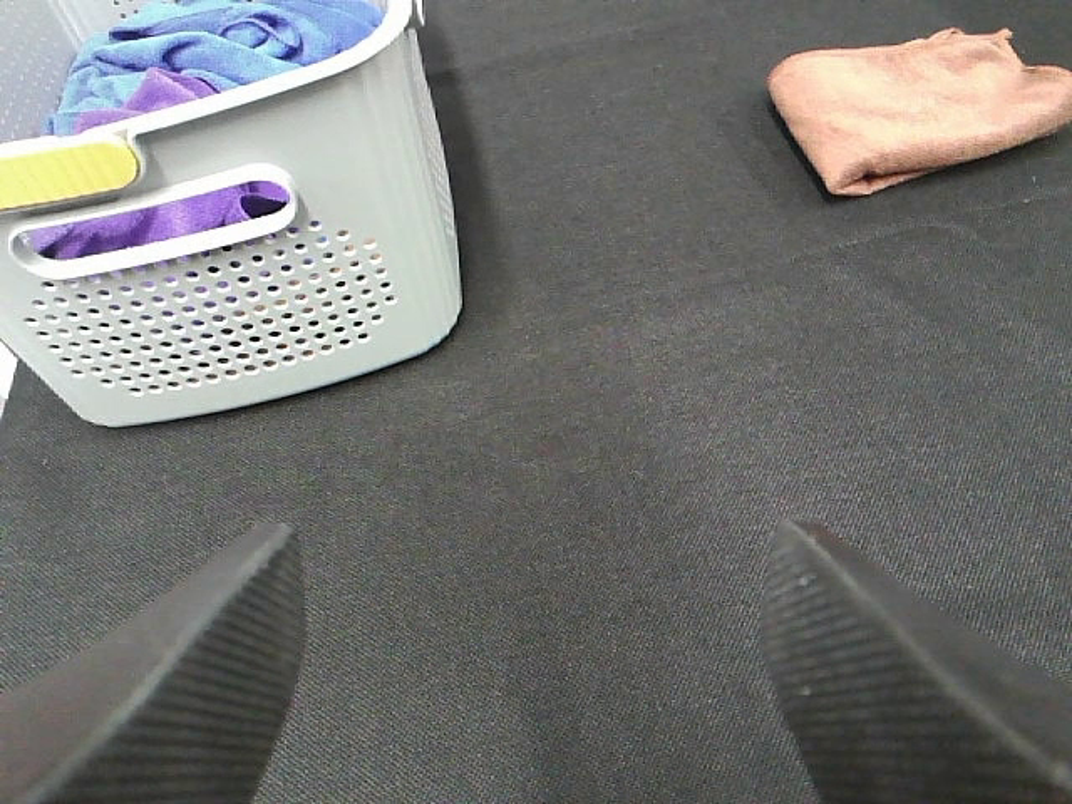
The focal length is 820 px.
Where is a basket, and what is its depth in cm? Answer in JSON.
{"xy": [322, 292], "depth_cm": 40.8}
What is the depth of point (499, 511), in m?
0.404
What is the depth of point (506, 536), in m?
0.395
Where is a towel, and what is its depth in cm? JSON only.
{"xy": [895, 113], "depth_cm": 53.1}
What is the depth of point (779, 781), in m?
0.316
